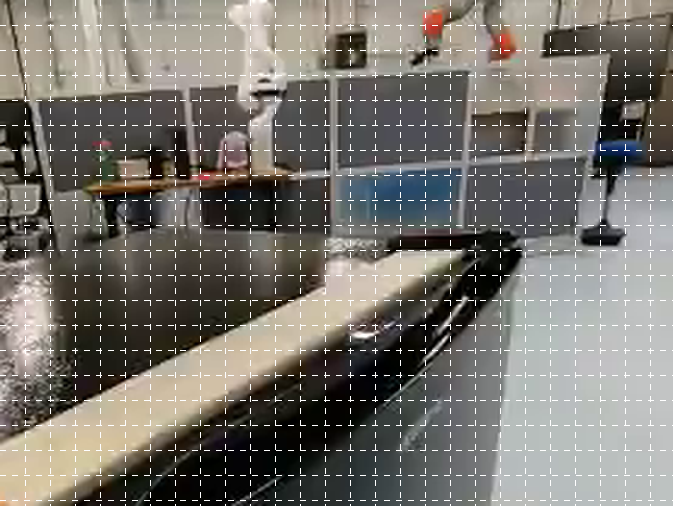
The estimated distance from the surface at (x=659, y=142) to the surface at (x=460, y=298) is 10.15 m.
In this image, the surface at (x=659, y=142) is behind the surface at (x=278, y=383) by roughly 9.19 m.
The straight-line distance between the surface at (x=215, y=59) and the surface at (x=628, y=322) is 6.71 m.
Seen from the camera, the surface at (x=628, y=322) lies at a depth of 2.96 m.
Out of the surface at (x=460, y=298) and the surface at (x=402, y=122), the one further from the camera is the surface at (x=402, y=122).
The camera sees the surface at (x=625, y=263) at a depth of 4.06 m.
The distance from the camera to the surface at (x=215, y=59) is 8.27 m.
